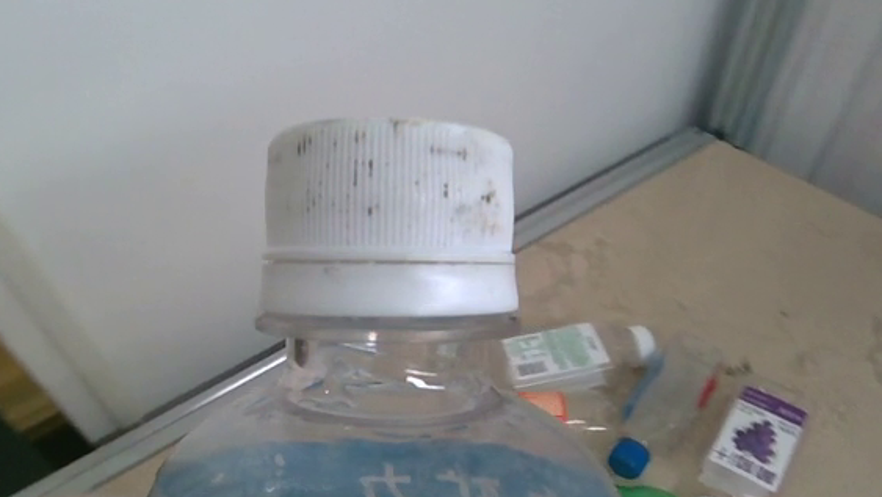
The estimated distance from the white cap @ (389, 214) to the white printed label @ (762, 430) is 22.5 inches.
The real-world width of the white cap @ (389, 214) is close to 0.9 inches.
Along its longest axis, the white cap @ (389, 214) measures 1.2 inches.
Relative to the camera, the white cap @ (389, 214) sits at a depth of 2.8 inches.
